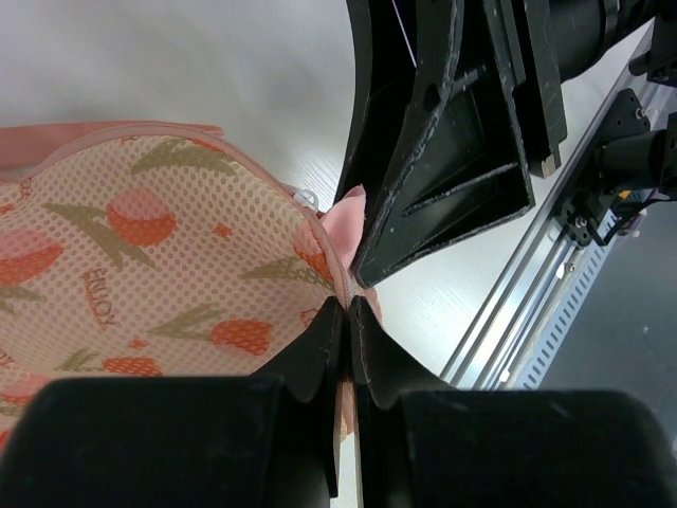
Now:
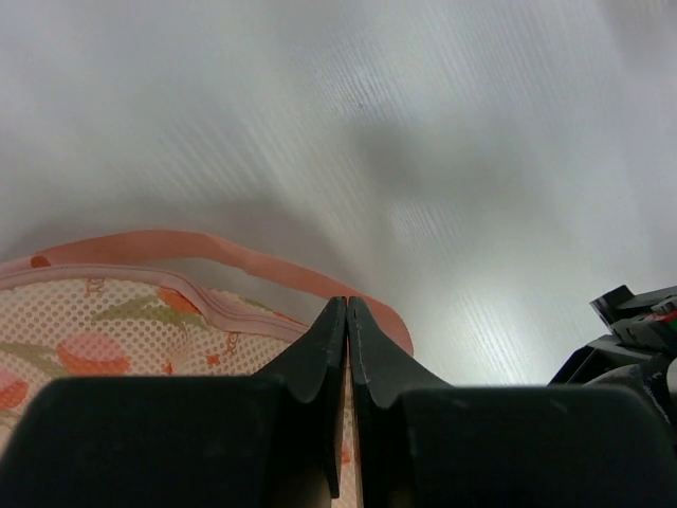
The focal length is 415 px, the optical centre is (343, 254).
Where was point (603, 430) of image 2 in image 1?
on the gripper
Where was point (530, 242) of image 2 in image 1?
hidden
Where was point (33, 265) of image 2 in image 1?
out of view
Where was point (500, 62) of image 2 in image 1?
[334, 24]
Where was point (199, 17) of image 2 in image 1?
[53, 37]
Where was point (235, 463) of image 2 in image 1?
on the gripper
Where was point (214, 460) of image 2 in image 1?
on the gripper
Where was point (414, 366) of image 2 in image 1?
on the gripper
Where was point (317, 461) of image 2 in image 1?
on the gripper
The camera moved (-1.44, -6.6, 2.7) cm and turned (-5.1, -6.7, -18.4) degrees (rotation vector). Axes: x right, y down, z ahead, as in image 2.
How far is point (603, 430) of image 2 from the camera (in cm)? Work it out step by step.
Same point in image 1: it moves with the camera, so can't triangulate
Estimated depth ≈ 3.1 cm
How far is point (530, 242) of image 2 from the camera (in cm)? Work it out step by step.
Same point in image 1: hidden, so can't triangulate
Estimated depth ≈ 31.9 cm
